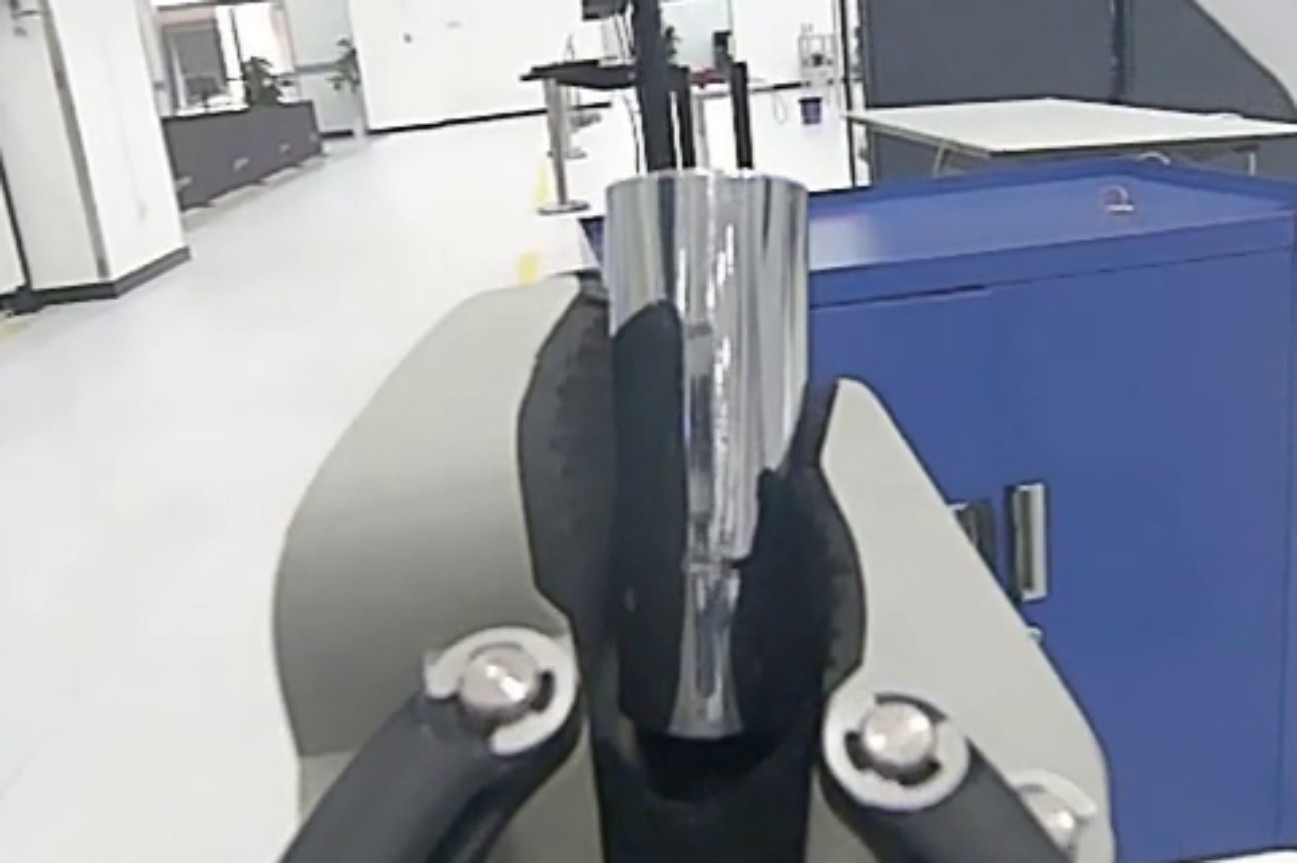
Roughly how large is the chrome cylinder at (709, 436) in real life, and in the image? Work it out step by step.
Actual size ≈ 5.0 cm
Edge pixels: (702, 173), (717, 736)
Apparent size = √((717 − 702)² + (736 − 173)²) = 563 px
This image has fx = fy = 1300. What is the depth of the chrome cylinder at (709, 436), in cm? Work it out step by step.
Distance from the camera = focal length × actual size ÷ apparent size = 1300 × 5.0 ÷ 563 = 11.5 cm
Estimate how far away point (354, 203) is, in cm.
670.4
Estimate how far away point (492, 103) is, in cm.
752.4
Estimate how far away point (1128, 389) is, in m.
1.110
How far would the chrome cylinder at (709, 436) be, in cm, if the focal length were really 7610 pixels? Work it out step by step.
Distance from the camera = focal length × actual size ÷ apparent size = 7610 × 5.0 ÷ 563 = 67.6 cm
